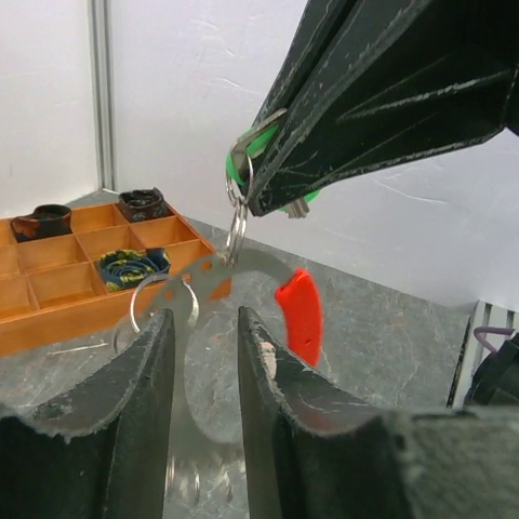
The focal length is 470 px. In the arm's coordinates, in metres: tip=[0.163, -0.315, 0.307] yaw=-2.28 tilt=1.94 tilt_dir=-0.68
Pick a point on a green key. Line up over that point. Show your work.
Green key: at (240, 156)
Spot straight below the gripper: below the image
Error right in the image ≈ 0.008 m
Error up in the image ≈ 0.019 m
Image right, in the arm's axes = (cos(yaw), sin(yaw)) = (cos(-2.28), sin(-2.28)) = (-0.651, -0.759)
Image up, in the arm's axes = (-sin(yaw), cos(yaw)) = (0.759, -0.651)
Move = error right · image right + error up · image up = 0.008 · (-0.651, -0.759) + 0.019 · (0.759, -0.651) = (0.009, -0.018) m
Target = tip + move = (0.163, -0.315) + (0.009, -0.018) = (0.172, -0.333) m
Distance to move = √(0.009² + (-0.018)²) = 0.02012 m
Lined up before the move (within 0.02 m)? 0.02012 ≥ 0.02, so no
